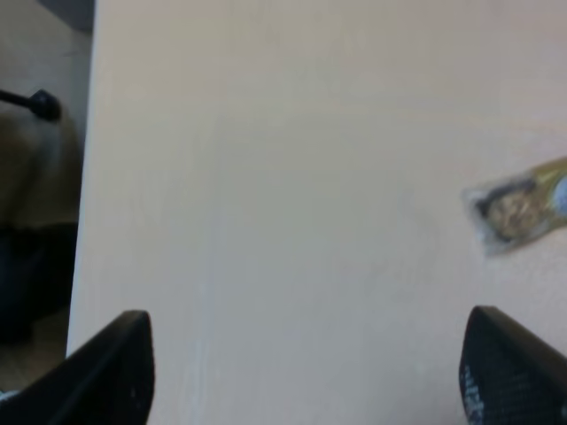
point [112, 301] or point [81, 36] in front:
point [112, 301]
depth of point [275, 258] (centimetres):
38.5
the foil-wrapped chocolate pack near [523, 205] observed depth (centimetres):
34.3
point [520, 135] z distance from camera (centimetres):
37.7
